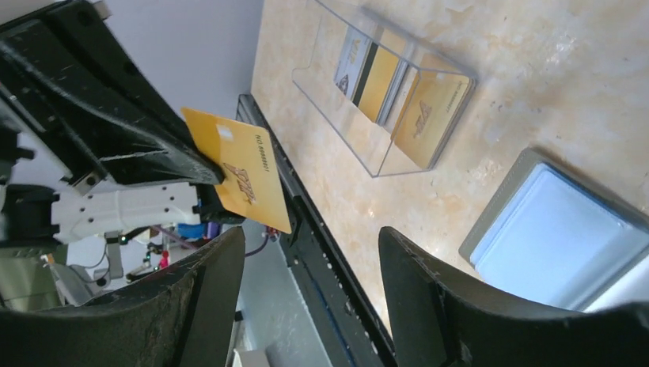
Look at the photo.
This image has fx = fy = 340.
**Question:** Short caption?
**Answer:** Robot arms at a table with cards

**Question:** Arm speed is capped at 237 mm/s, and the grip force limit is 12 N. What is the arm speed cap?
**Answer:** 237 mm/s

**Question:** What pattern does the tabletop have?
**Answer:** It has a mottled beige and tan, stone-like pattern.

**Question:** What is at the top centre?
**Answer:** A clear plastic box

**Question:** Distance from point 374,136 to the orange credit card at 238,172? Answer in cm. Number only.
**Answer:** 21.8

